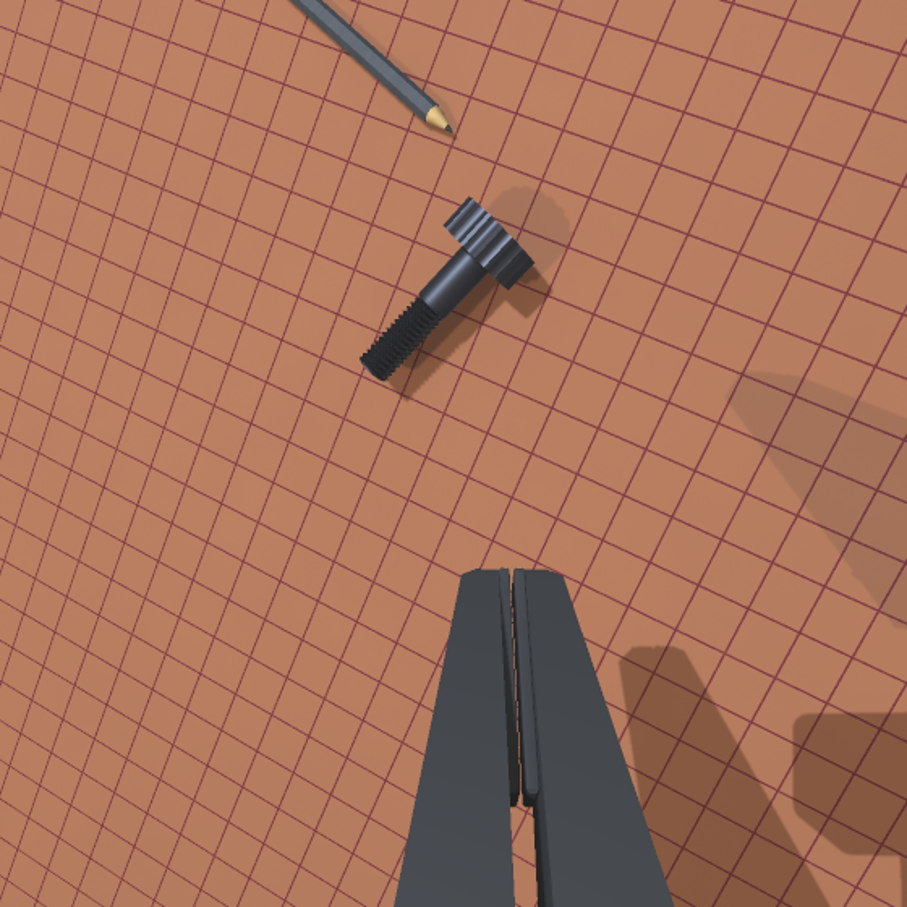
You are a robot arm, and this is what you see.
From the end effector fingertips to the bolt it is 0.11 meters.
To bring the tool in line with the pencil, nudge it left.
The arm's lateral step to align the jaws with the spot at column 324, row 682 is 0.06 meters left.
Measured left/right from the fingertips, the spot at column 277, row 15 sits 0.07 meters left.
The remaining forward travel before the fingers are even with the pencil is 0.18 meters.
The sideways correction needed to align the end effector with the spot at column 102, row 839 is 0.16 meters left.
